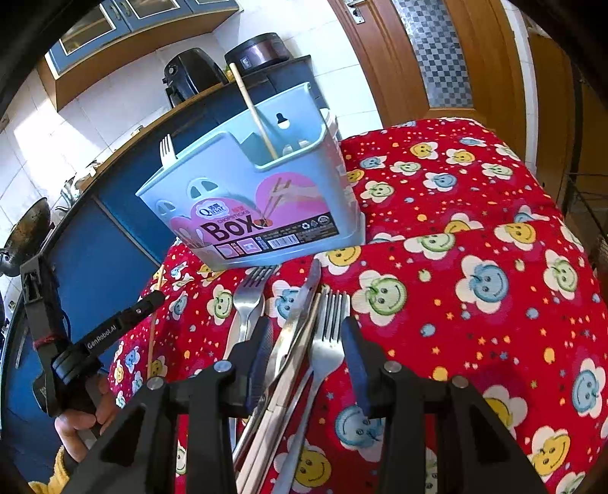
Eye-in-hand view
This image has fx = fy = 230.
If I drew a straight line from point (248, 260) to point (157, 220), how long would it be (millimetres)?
512 millimetres
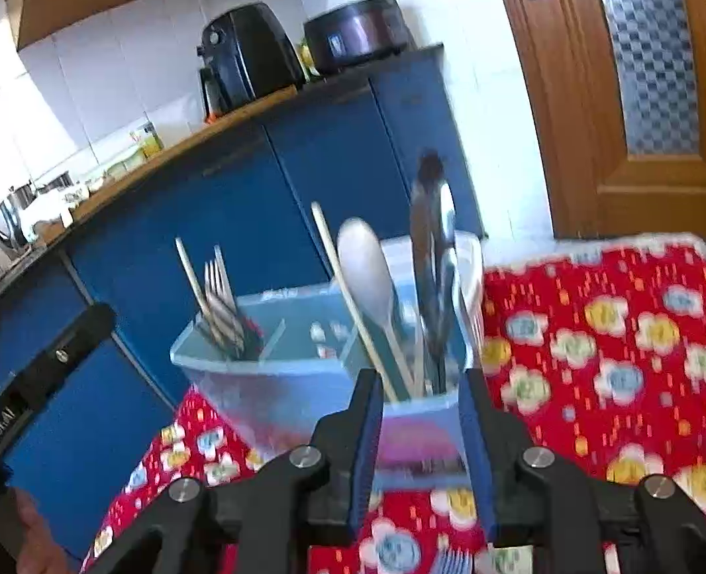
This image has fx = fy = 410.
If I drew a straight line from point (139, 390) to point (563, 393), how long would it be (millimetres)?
659 millimetres
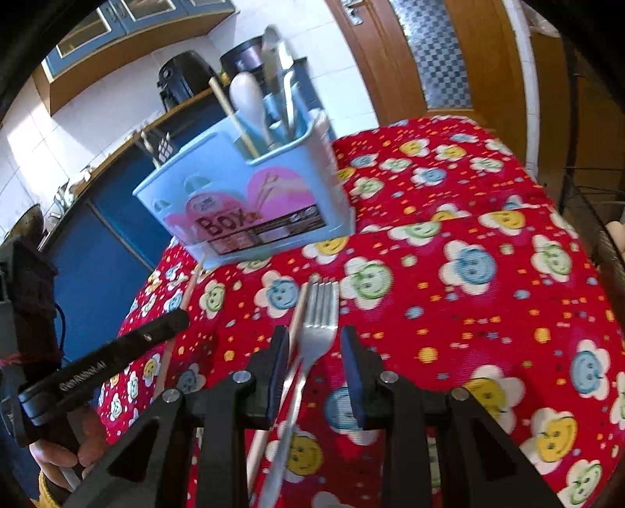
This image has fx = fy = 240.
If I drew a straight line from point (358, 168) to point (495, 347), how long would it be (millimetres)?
266 millimetres
